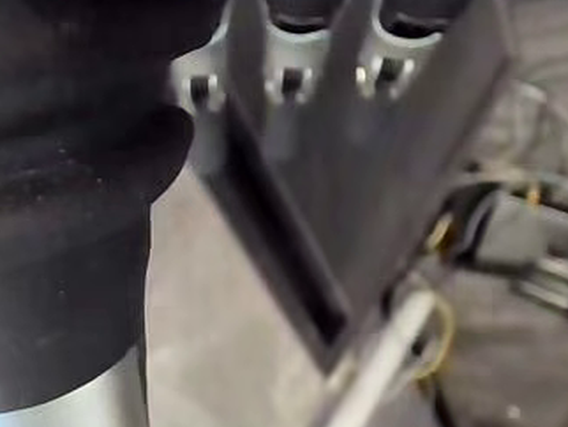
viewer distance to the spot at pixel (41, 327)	6.2cm
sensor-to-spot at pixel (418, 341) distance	114.1cm
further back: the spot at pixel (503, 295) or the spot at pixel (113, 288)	the spot at pixel (503, 295)
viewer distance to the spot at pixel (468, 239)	93.7cm
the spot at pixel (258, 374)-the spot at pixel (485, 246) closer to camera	the spot at pixel (258, 374)
